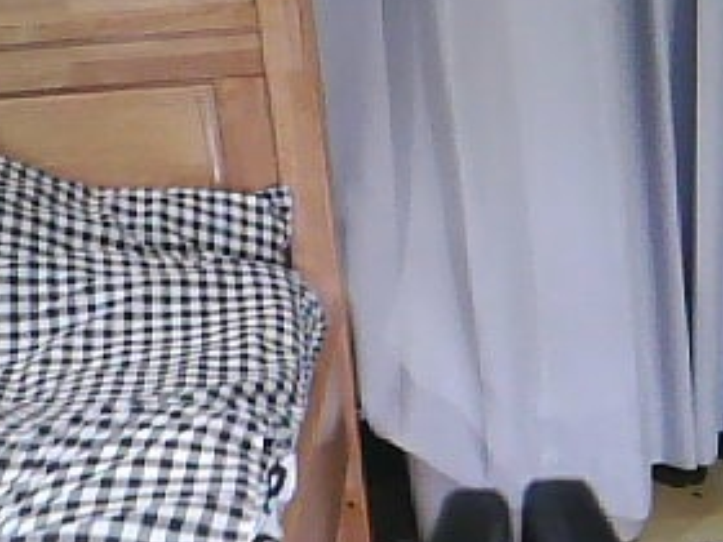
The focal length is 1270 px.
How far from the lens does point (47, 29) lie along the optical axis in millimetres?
1616

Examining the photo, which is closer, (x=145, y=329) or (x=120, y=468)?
(x=120, y=468)

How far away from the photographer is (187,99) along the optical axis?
1634 mm

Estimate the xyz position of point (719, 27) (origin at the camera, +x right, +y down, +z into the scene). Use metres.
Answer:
(0.499, -0.342, 1.748)

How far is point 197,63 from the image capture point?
5.308ft

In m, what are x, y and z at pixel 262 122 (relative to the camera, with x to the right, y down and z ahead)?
(-0.122, -0.187, 1.636)

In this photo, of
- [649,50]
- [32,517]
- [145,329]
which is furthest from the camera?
[649,50]

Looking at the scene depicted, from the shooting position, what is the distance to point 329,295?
169.0cm

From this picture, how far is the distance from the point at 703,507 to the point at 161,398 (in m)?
1.045

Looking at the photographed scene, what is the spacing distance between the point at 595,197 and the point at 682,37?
0.274 metres

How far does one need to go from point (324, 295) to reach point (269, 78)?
29.0 centimetres

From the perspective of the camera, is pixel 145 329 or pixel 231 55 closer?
pixel 145 329

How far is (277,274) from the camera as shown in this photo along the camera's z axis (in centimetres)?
151.7

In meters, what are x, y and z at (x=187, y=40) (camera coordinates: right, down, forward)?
(-0.211, -0.284, 1.611)

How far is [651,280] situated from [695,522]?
377 mm

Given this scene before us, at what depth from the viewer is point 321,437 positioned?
1.440m

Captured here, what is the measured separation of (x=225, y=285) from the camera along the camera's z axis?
147.6 cm

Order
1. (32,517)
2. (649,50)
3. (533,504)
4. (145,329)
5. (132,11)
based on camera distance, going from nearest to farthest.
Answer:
(533,504) → (32,517) → (145,329) → (132,11) → (649,50)

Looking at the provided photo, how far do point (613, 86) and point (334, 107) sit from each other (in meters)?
0.376

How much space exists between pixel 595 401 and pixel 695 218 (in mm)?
316

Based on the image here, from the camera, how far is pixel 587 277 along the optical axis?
174.3cm

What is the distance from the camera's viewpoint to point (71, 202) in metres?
1.611
